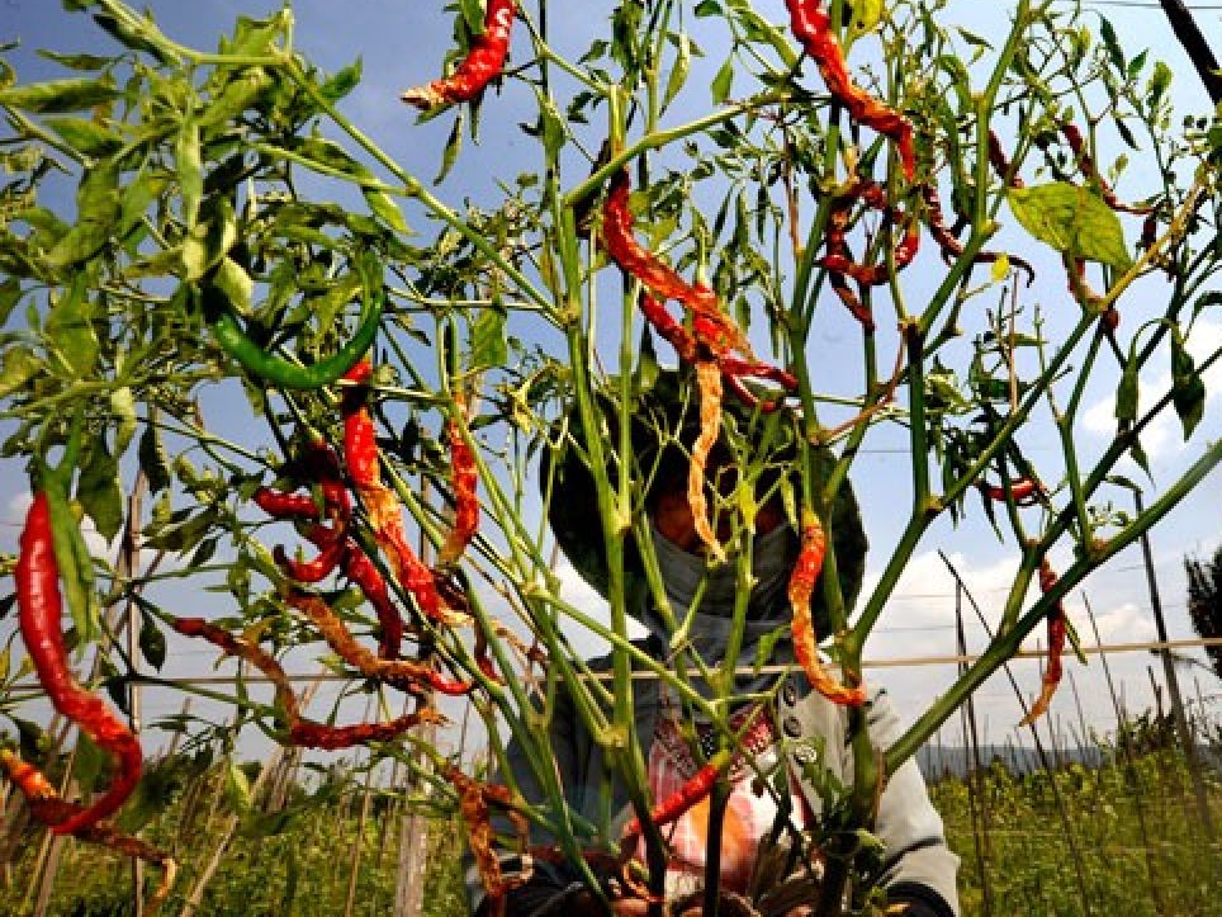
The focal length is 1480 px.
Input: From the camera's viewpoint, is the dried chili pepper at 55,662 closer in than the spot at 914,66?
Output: yes
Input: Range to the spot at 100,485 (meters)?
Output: ~0.505 meters
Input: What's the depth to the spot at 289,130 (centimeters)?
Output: ~48.1 centimeters
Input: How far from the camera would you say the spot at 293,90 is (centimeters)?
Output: ~46.7 centimeters
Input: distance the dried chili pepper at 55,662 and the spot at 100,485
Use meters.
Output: ~0.066 meters
